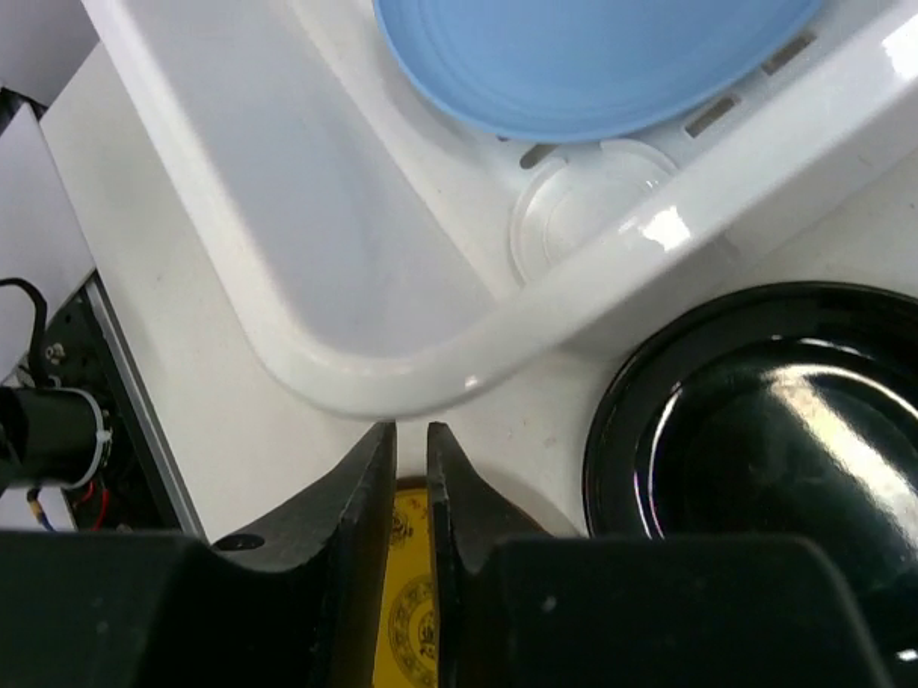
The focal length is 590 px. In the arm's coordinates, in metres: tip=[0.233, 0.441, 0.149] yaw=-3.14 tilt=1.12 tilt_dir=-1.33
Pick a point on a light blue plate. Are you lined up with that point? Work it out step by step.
Light blue plate: at (553, 71)
Spot straight below the gripper: (548, 454)
Offset right in the picture ≈ 0.018 m
Offset up in the picture ≈ 0.155 m
Picture right, in the arm's axes = (cos(yaw), sin(yaw)) = (cos(-3.14), sin(-3.14)) = (-1.000, -0.002)
Picture up, in the arm's axes = (-sin(yaw), cos(yaw)) = (0.002, -1.000)
Move = offset right × picture right + offset up × picture up = 0.018 × (-1.000, -0.002) + 0.155 × (0.002, -1.000) = (-0.018, -0.155) m
Goal = tip + move = (0.233, 0.441) + (-0.018, -0.155) = (0.215, 0.286) m
Distance to move = √((-0.018)² + (-0.155)²) = 0.156 m
Lined up (within 0.02 m)? 0.156 ≥ 0.02, so no
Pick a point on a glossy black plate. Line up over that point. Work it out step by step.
Glossy black plate: at (764, 415)
Spot straight below the gripper: (548, 454)
Offset right in the picture ≈ 0.086 m
Offset up in the picture ≈ 0.014 m
Picture right, in the arm's axes = (cos(yaw), sin(yaw)) = (cos(-3.14), sin(-3.14)) = (-1.000, -0.002)
Picture up, in the arm's axes = (-sin(yaw), cos(yaw)) = (0.002, -1.000)
Move = offset right × picture right + offset up × picture up = 0.086 × (-1.000, -0.002) + 0.014 × (0.002, -1.000) = (-0.086, -0.014) m
Goal = tip + move = (0.233, 0.441) + (-0.086, -0.014) = (0.147, 0.427) m
Distance to move = √((-0.086)² + (-0.014)²) = 0.087 m
Lined up before moving (within 0.02 m)? 0.087 ≥ 0.02, so no
